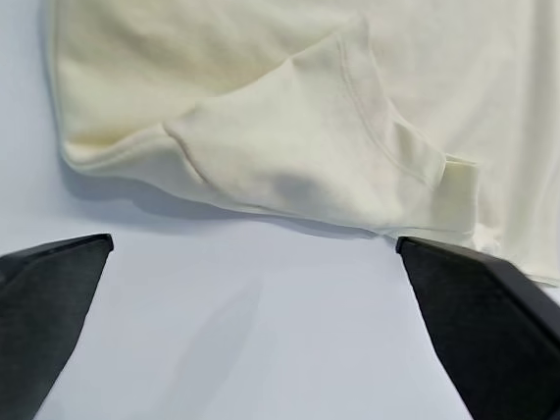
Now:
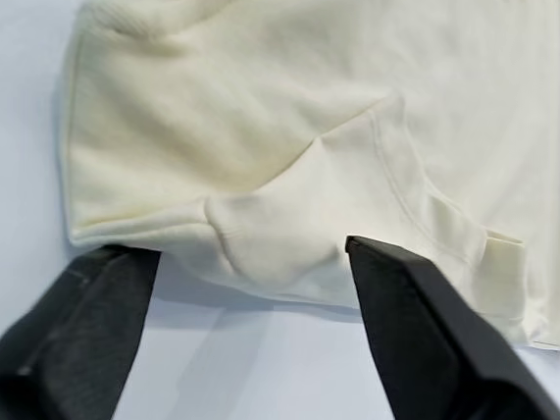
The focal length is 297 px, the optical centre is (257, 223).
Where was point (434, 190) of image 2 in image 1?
[398, 117]
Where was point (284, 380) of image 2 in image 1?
[262, 282]
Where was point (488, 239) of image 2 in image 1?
[447, 163]
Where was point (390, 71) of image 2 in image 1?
out of view
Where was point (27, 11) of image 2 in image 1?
out of view
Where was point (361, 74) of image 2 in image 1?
out of view
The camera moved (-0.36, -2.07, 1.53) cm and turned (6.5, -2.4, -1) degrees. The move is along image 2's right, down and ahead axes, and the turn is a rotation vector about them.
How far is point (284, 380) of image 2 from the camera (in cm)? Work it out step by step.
Match in image 1: (262, 282)
Lens distortion: small
Corrected for the turn = (262, 282) rotated by (-6.5, 2.4, 1) degrees = (273, 318)
Parallax in y = 318 − 380 = -62 px
Pixels from centre = 318 − 223 = 95 px
Depth = (focal length × move down − pixels from centre × move ahead) / parallax = (297 × (-2.07) − 95 × 1.53) / (-62) = (-614.79 − 145.35) / (-62) = -760.14 / (-62) = 12.3 cm
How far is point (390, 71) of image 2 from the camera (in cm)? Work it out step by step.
Match in image 1: out of view, so can't triangulate
Depth by eye ≈ 13.1 cm
